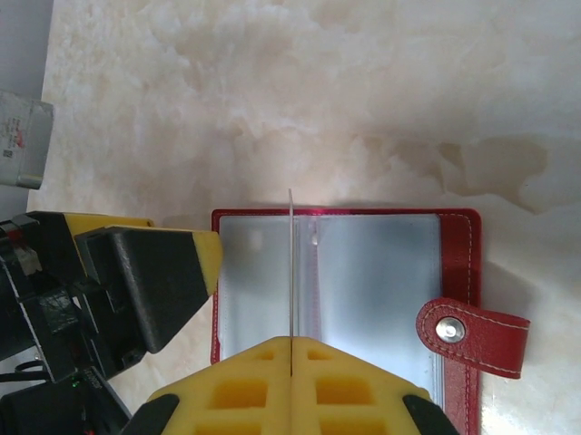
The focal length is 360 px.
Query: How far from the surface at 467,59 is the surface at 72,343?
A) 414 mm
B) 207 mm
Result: B
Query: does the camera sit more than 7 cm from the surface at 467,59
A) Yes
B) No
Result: A
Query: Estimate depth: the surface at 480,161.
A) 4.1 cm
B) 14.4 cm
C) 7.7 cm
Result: B
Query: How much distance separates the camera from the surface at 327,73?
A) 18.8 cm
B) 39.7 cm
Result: A
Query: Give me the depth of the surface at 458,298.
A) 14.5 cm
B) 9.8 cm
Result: A
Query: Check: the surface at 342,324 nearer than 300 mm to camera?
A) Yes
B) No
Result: A
